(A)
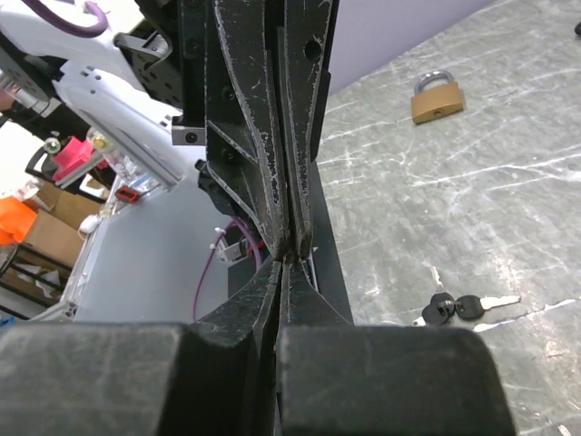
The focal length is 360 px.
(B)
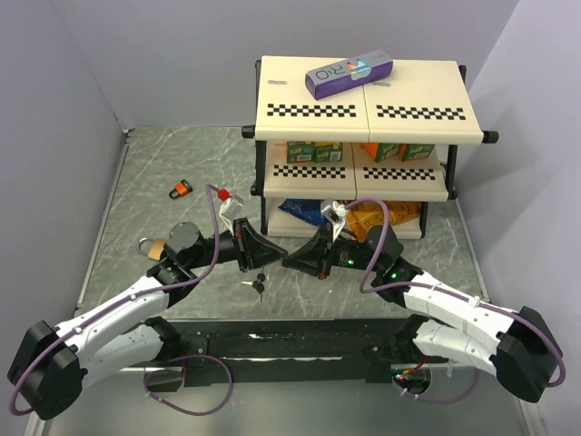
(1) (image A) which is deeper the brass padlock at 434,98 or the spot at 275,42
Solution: the brass padlock at 434,98
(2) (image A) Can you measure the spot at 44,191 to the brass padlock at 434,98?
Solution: ~235.4 cm
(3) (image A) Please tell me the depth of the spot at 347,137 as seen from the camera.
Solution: ~58.0 cm
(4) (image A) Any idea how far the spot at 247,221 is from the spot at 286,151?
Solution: ~37.6 cm
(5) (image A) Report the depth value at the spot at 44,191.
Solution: ~211.7 cm
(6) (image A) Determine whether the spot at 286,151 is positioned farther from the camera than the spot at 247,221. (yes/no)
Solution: no
